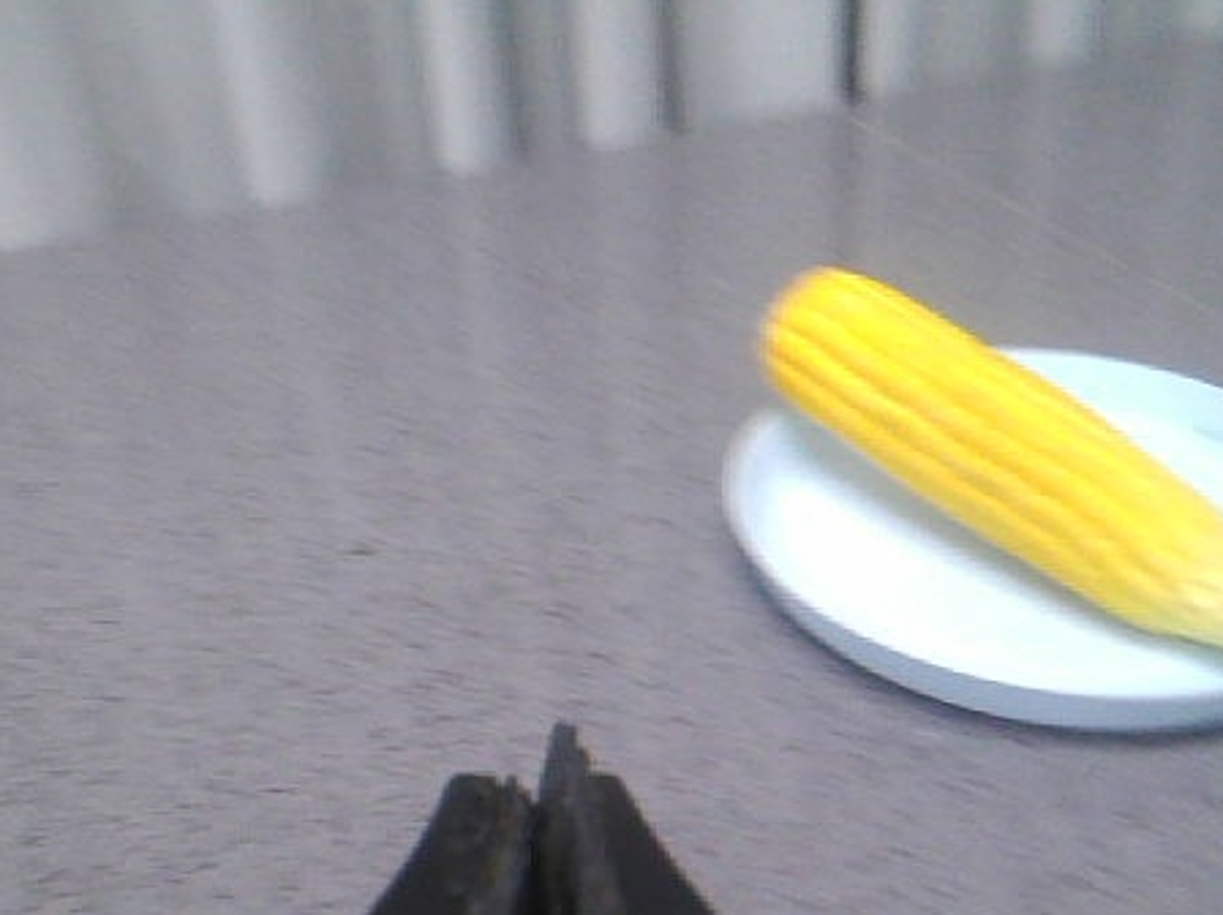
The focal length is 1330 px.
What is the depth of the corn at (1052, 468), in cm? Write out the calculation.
Real size ≈ 4.4 cm
Endpoints: (1001, 546), (1090, 413)
Size in the image = √((1090 − 1001)² + (546 − 413)²) = 160 px
Depth = focal length × real size / size in the image = 1330 × 4.4 / 160 = 36.6 cm
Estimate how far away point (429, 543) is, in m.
0.434
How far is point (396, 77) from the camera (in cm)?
71.7
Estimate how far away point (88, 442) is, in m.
0.506
